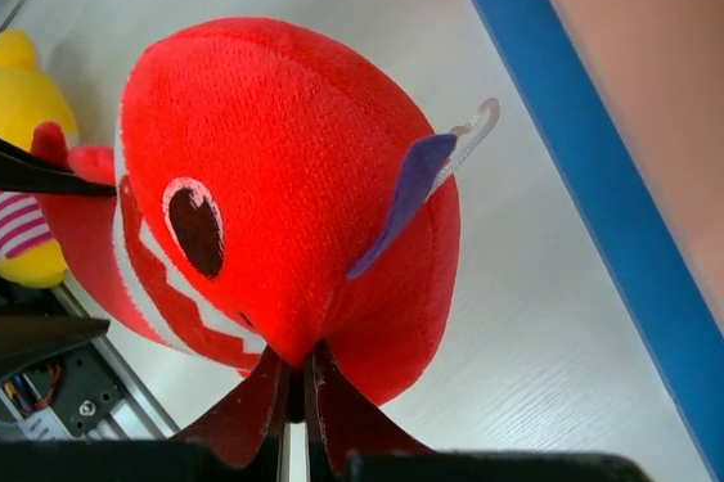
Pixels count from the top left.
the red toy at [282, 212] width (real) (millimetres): 97
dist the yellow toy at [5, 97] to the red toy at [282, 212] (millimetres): 369
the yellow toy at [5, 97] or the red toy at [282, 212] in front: red toy
